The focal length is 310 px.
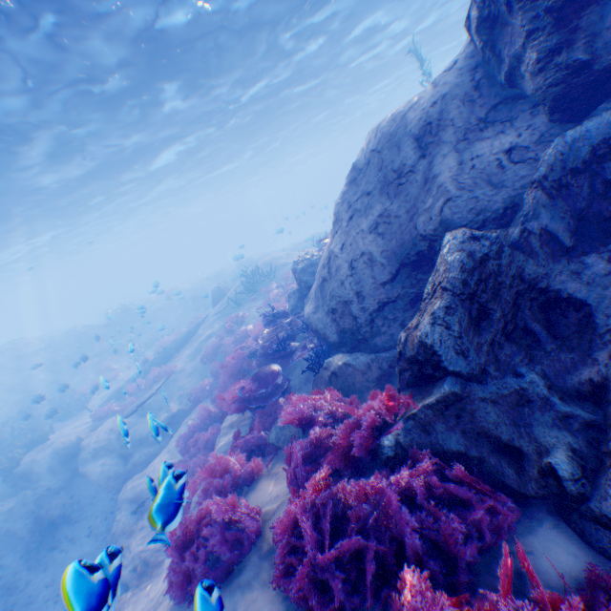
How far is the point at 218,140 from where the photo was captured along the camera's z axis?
24859mm

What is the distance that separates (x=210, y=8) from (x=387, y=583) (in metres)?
15.8

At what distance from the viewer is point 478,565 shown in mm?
2719

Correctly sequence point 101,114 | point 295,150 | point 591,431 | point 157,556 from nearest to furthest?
point 591,431 → point 157,556 → point 101,114 → point 295,150

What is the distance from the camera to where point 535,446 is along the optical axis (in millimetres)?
2986

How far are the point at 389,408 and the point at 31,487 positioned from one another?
1736 cm

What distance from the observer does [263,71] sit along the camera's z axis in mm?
16922

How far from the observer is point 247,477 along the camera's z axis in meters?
5.39

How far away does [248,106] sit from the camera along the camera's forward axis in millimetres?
20844

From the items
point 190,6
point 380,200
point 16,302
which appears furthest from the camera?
point 16,302

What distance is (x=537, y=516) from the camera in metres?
2.96

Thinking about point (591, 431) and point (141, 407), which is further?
point (141, 407)

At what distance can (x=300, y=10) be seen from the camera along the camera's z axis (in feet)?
43.2

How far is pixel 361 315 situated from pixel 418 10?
2240 cm

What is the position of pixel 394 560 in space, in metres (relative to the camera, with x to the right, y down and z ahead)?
(0.78, 2.24, 2.68)

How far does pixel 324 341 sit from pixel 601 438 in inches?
220

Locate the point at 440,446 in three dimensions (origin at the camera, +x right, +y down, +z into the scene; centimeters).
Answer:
(148, 154, 335)

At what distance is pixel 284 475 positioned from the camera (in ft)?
16.3

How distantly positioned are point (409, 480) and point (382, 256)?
13.2 feet

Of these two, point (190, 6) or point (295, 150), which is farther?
point (295, 150)

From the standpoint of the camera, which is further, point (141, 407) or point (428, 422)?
point (141, 407)

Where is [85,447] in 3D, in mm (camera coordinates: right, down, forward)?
(-9837, 6337, 13656)

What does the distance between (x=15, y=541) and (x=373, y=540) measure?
1727 cm
